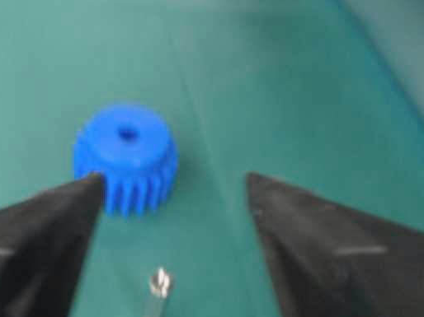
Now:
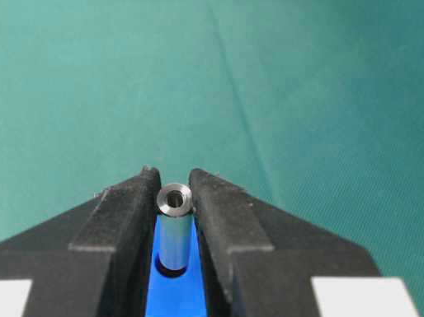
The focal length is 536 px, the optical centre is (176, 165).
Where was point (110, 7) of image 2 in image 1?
[93, 14]
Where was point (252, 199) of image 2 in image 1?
on the gripper
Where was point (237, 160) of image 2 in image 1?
[178, 110]
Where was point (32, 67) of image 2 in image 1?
[34, 43]
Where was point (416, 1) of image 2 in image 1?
[311, 31]
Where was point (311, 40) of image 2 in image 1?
[236, 46]
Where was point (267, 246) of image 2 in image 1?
on the gripper
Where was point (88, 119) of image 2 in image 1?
[73, 77]
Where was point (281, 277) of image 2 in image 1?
on the gripper
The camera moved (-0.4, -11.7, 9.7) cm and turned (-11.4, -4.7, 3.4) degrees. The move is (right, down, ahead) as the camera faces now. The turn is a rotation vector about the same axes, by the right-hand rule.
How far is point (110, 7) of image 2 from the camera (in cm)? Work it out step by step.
Same point in image 1: (93, 14)
Lens distortion: small
Without the rotation = (93, 14) rotated by (11.4, 4.7, -3.4) degrees = (120, -103)
Parallax in y = -103 - 7 = -110 px
Pixels from centre = -103 - 165 = -268 px
Depth = (focal length * move down - pixels from centre * move ahead) / parallax = (536 * (-11.7) - (-268) * 9.7) / (-110) = (-6271.2 - (-2599.6)) / (-110) = -3671.6 / (-110) = 33.4 cm
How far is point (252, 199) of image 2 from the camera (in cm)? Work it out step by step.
Same point in image 1: it moves with the camera, so can't triangulate
Depth by eye ~ 12.1 cm
